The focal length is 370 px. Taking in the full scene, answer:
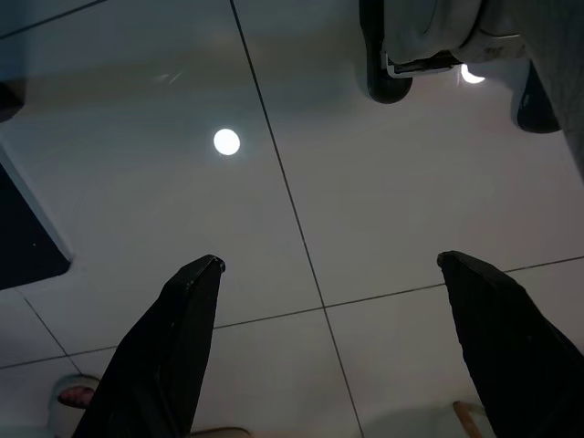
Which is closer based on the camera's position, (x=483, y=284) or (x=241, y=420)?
(x=483, y=284)

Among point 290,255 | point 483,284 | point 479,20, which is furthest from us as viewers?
point 290,255

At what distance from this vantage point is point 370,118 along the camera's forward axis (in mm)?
554

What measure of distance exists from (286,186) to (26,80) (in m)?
0.408

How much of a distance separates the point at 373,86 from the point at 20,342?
86.7 centimetres

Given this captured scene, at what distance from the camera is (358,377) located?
2.684 ft

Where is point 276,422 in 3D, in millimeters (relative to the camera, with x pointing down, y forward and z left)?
(483, 870, 43)

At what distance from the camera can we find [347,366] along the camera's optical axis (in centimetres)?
80.2

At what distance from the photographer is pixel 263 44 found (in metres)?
0.506

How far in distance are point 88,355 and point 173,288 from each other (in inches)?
34.75

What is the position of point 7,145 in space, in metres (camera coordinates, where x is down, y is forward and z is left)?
(-0.112, 0.575, 0.448)

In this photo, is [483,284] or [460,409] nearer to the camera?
[483,284]

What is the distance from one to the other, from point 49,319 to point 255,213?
1.651 ft

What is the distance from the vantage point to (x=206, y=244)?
2.169ft

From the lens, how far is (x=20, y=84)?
1.747 feet

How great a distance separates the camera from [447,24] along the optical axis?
18.0cm

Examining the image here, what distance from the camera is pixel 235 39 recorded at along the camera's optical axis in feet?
1.661

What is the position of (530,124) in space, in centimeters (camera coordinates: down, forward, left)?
(-13.5, 53.7, -34.2)

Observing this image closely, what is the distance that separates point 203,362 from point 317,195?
53.7 cm

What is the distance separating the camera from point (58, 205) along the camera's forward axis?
62.4 cm

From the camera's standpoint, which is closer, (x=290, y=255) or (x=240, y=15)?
(x=240, y=15)

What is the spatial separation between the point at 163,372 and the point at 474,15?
191 mm

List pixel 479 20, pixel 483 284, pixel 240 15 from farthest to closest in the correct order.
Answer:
pixel 240 15 > pixel 479 20 > pixel 483 284
